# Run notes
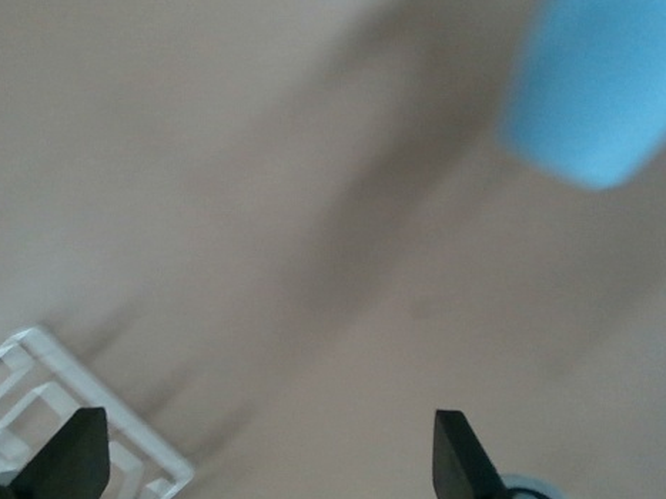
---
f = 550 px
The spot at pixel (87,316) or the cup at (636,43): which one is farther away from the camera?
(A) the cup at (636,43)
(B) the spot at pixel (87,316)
B
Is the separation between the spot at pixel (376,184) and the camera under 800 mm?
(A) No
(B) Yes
B
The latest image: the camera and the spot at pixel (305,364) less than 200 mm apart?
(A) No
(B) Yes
A
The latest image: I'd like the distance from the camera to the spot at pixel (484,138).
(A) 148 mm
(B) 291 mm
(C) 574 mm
C
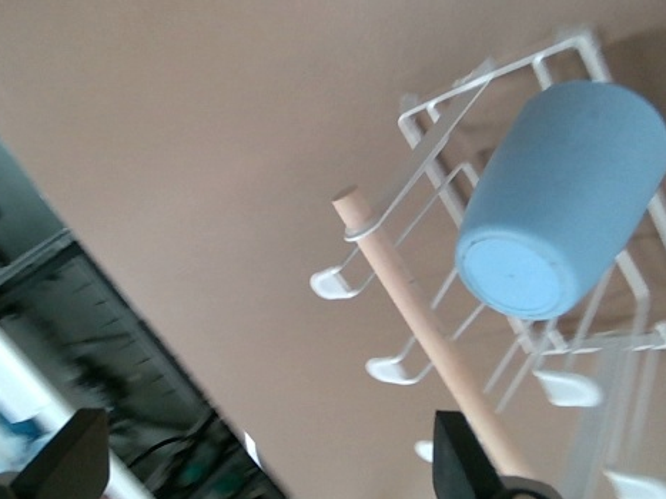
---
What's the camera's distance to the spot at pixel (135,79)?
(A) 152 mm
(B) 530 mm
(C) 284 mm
B
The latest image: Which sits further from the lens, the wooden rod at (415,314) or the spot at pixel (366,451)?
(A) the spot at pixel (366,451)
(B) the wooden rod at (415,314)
A
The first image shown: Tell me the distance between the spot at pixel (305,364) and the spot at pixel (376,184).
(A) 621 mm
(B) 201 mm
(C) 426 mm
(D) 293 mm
B
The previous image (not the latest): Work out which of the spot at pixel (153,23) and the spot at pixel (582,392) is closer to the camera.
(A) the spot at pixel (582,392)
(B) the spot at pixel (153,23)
B
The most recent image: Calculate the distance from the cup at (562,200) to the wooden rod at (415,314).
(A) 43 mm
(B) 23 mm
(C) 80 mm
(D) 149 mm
C
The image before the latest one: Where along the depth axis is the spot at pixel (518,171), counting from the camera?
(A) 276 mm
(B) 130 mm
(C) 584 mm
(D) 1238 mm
C
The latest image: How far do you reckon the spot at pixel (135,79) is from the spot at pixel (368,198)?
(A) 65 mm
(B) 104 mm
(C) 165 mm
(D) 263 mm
D
